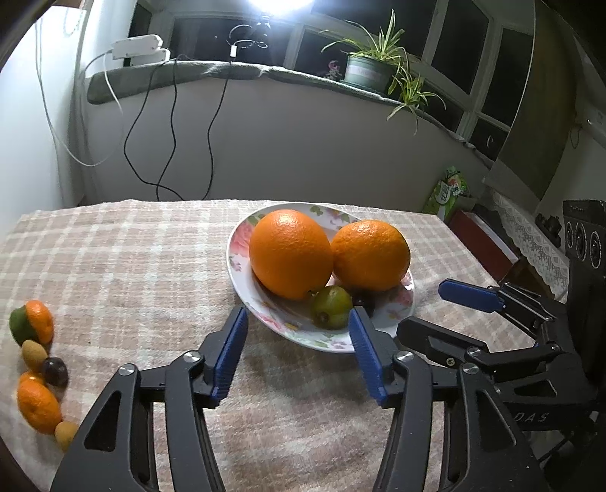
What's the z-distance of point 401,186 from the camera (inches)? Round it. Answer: 30 inches
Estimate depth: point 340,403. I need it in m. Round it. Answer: 0.14 metres
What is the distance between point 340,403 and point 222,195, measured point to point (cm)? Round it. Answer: 57 centimetres
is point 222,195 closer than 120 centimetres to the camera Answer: Yes
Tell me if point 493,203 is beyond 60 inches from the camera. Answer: No
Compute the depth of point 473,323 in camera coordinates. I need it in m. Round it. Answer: 0.23 metres
